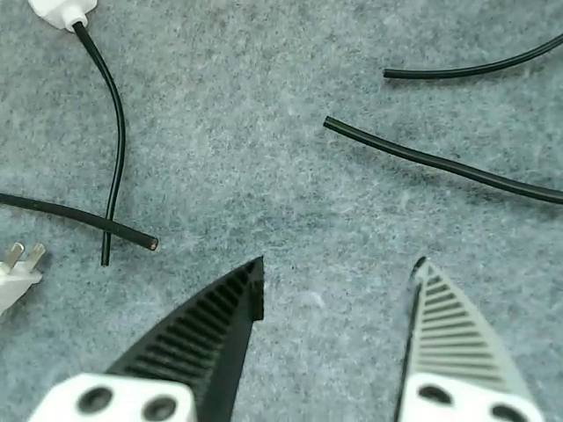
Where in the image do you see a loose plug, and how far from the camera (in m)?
[13,270], 0.189 m

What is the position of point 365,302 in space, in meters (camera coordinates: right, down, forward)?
(0.035, 0.038, 0.164)

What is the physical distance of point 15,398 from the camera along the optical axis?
0.653 feet

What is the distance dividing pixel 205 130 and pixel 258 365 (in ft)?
0.356

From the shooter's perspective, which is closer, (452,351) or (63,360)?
(452,351)

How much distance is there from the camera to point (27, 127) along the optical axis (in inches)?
8.23

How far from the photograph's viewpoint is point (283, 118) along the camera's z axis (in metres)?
0.178

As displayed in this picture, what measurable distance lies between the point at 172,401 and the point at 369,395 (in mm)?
111

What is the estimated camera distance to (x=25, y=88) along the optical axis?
21.1cm

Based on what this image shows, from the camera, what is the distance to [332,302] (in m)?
0.167

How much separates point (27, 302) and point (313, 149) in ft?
0.533

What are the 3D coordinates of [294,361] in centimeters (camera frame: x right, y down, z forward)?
(0.6, 6.4, 16.9)

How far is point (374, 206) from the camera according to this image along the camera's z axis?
0.546 feet

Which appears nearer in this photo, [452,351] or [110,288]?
[452,351]

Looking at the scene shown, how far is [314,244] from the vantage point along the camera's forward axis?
0.171 meters

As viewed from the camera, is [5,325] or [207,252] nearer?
[207,252]

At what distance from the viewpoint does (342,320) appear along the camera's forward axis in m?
0.166

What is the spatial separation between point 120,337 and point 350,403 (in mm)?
109
